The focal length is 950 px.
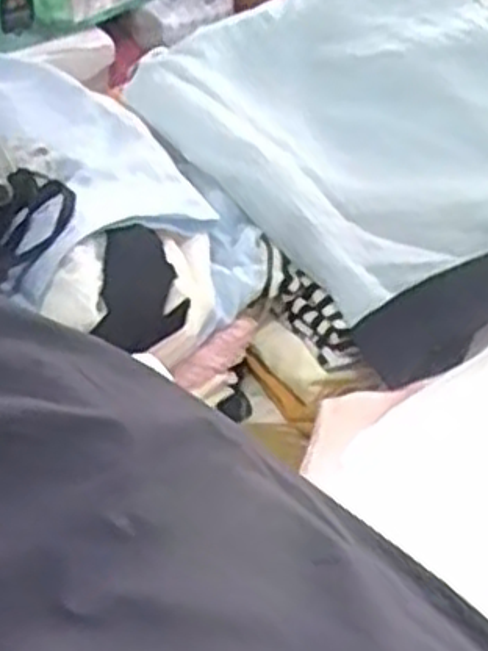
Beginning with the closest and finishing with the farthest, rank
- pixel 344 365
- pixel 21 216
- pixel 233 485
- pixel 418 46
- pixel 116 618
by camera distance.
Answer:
pixel 116 618
pixel 233 485
pixel 21 216
pixel 344 365
pixel 418 46

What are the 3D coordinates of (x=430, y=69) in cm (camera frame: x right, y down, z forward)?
(11.9, -16.3, 65.6)

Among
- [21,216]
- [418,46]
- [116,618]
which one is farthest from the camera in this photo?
[418,46]

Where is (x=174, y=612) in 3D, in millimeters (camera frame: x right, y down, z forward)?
(-26, 110, 353)

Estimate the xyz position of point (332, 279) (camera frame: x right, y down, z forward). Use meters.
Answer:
(0.053, -0.027, 0.592)

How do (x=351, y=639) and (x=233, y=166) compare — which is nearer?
(x=351, y=639)

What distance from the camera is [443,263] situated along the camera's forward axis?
1.951 feet

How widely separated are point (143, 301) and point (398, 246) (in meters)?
0.17

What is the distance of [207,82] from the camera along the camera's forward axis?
2.272 ft

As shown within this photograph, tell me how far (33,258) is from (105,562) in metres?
0.21

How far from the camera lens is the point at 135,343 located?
20.02 inches

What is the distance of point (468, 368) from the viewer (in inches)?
22.64

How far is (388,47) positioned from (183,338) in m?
0.27

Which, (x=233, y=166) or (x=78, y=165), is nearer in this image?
(x=78, y=165)

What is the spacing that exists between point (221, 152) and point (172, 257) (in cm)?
13.3

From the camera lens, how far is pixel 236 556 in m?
0.37

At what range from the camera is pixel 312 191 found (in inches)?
24.20

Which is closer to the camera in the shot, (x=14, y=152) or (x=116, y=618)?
(x=116, y=618)

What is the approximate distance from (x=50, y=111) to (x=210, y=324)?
0.17m

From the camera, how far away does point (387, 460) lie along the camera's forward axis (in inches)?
21.69

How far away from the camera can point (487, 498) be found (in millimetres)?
547

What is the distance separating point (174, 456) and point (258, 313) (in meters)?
0.24

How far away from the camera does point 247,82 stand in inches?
27.07
